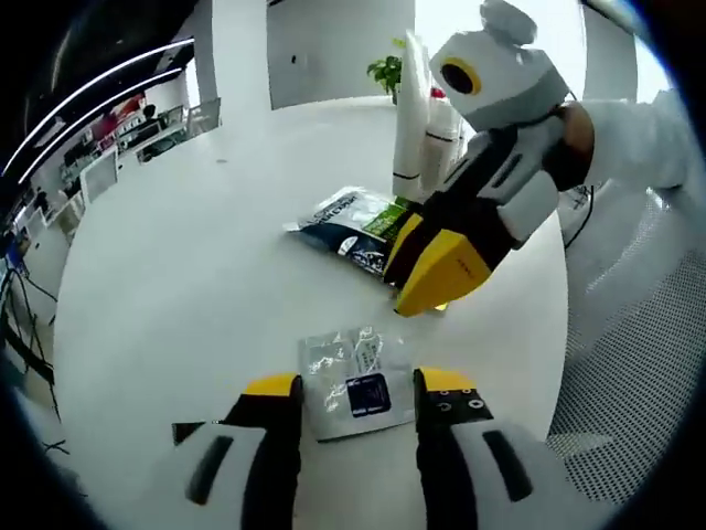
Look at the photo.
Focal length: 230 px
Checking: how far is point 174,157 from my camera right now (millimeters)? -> 508 mm
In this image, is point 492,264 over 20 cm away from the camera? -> no
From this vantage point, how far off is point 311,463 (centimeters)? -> 8.9 cm
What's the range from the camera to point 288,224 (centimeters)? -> 22.5 cm
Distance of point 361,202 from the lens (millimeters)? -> 251 mm
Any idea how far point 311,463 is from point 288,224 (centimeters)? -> 20.4 cm
